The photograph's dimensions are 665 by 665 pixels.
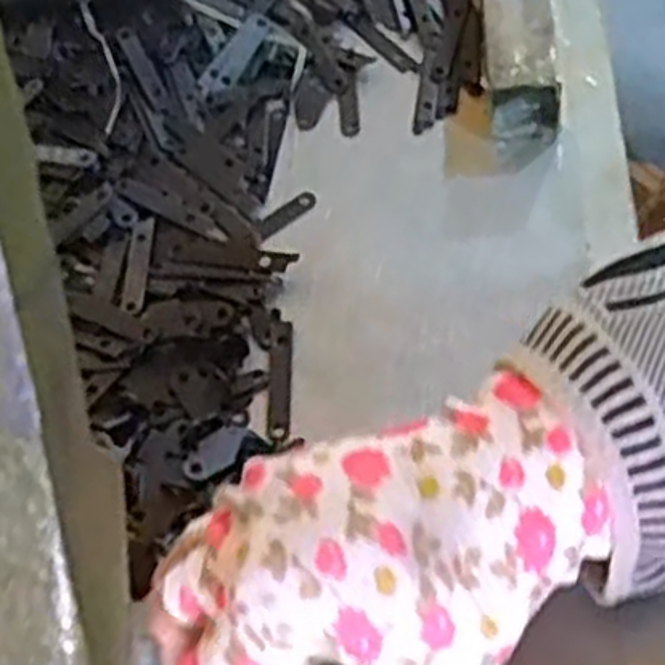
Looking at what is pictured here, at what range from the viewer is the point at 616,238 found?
0.428m

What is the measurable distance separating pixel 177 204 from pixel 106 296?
0.051 m

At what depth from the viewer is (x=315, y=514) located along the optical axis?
28.3cm

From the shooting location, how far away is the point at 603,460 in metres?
0.288

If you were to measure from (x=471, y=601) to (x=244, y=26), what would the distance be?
0.335 m

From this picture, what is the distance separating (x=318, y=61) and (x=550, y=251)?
14.8 cm

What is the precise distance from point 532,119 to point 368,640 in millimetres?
263

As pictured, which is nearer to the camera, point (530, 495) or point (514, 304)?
point (530, 495)

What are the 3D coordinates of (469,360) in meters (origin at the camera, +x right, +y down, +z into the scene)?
(0.051, 0.010, 0.414)

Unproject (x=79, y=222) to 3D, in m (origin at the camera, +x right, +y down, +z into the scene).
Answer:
(-0.102, -0.045, 0.468)

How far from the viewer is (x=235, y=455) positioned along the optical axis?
0.401 m

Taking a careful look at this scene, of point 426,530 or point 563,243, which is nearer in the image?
point 426,530

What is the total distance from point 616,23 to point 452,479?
0.649 metres

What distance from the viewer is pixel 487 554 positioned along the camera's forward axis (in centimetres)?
28.0

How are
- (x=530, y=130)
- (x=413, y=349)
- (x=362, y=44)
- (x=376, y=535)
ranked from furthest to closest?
(x=362, y=44)
(x=530, y=130)
(x=413, y=349)
(x=376, y=535)

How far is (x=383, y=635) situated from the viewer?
0.908 ft

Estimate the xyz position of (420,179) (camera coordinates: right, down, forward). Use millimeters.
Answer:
(37, -64, 467)

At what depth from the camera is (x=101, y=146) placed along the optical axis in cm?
48.6

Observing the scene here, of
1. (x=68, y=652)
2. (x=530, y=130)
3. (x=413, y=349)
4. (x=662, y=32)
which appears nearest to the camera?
(x=68, y=652)

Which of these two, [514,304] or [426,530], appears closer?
[426,530]

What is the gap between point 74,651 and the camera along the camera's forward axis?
0.137 m

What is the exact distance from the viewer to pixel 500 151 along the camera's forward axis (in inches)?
18.36

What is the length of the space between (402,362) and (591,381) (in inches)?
5.16
